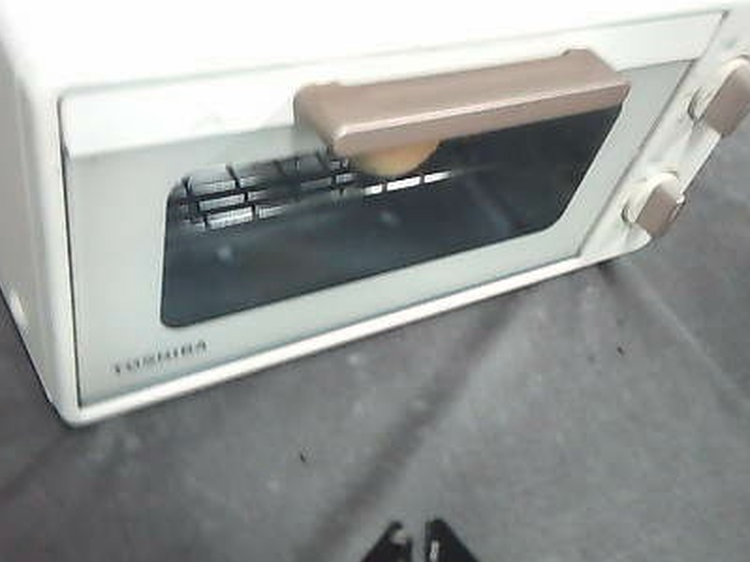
how far do my fingers have to go to hit the handle near (429, 108), each way
[m] Answer in JSON. Positive means right and down and forward.
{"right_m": 0.003, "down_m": -0.045, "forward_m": 0.185}
